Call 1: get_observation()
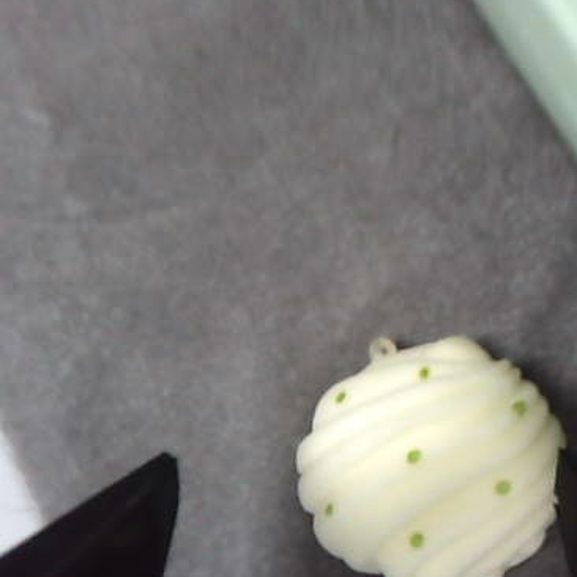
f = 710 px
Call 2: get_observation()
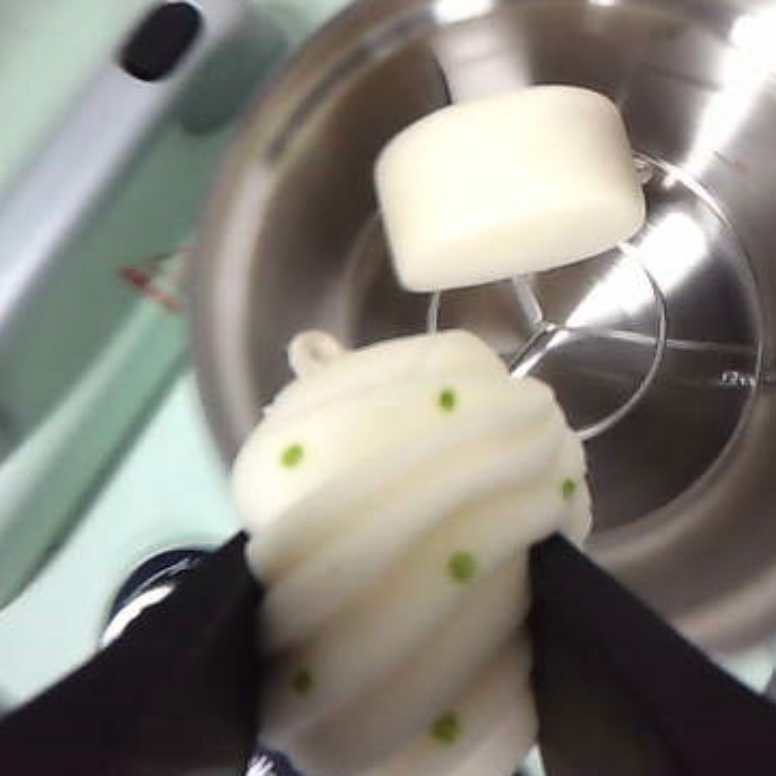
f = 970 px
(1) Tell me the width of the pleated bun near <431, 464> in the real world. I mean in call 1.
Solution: ~5.4 cm
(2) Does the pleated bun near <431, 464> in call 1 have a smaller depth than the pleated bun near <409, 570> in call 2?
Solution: no
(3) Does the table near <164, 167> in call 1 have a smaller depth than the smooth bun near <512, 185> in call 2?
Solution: yes
